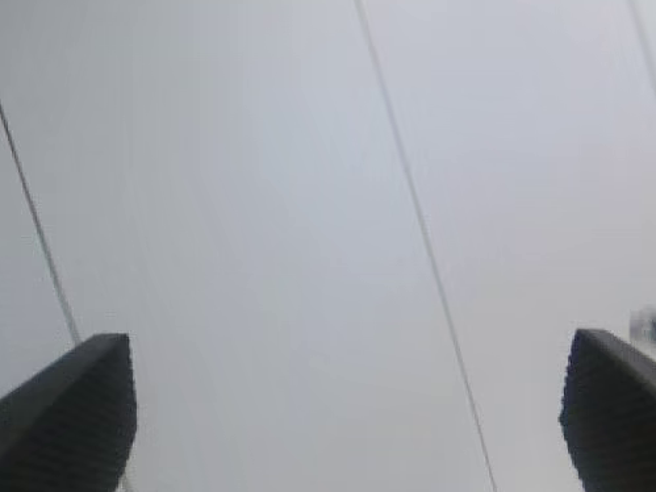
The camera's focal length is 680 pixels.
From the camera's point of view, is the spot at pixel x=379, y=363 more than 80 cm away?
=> No
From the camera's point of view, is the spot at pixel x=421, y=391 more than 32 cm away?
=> Yes
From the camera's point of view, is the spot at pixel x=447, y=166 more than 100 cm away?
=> No
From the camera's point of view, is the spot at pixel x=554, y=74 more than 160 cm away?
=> No
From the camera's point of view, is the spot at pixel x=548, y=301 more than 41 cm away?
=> Yes
